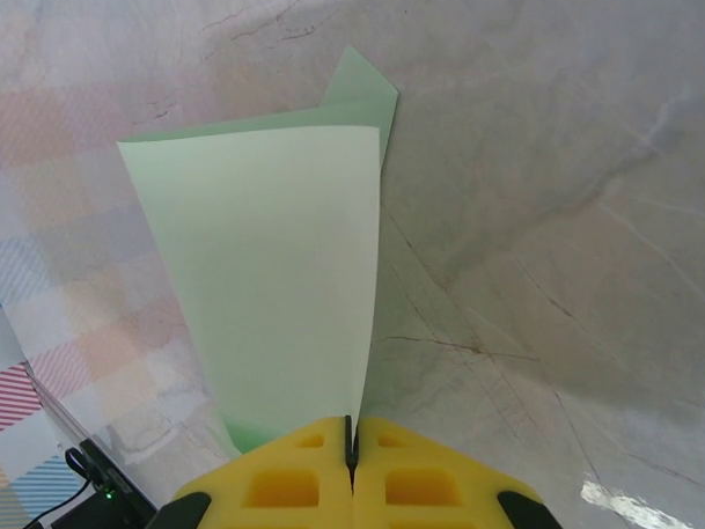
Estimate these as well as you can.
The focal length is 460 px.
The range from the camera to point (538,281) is 3.5 inches.
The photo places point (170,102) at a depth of 5.8 inches.
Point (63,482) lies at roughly 28.3 inches from the camera.
